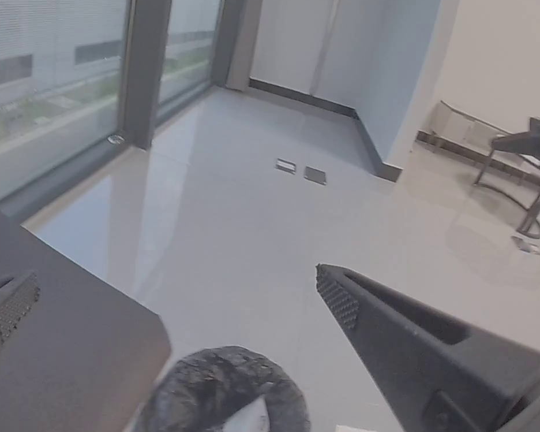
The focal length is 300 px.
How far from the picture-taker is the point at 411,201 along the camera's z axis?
5.533 ft

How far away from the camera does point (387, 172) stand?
1.823 meters

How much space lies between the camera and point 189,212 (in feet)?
3.486

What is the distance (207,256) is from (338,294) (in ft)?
2.896

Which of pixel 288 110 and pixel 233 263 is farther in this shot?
pixel 288 110

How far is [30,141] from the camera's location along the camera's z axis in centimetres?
68.7

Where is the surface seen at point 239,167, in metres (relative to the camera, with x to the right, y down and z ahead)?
(-0.138, -0.223, 1.415)

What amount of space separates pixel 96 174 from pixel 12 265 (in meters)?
0.847

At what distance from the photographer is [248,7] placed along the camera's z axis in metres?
1.975

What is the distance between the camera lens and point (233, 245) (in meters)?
1.032

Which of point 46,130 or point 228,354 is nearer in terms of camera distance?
point 228,354

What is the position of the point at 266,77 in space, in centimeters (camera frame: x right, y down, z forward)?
(1.4, -116.9, 243.0)

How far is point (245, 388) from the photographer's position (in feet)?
1.623

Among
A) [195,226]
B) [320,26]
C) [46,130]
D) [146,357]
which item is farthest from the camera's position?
[320,26]

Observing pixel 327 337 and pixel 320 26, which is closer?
pixel 327 337

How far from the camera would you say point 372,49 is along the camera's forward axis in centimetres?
225.0

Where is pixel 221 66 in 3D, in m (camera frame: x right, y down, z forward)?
(-0.345, -1.179, 2.186)

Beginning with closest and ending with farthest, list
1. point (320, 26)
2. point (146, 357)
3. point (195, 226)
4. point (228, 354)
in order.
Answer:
point (146, 357)
point (228, 354)
point (195, 226)
point (320, 26)

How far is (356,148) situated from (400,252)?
0.995 metres

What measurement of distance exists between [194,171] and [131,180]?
293mm

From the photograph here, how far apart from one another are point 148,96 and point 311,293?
98.9cm

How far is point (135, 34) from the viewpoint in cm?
97.9

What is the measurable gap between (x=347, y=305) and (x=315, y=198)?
4.441 feet
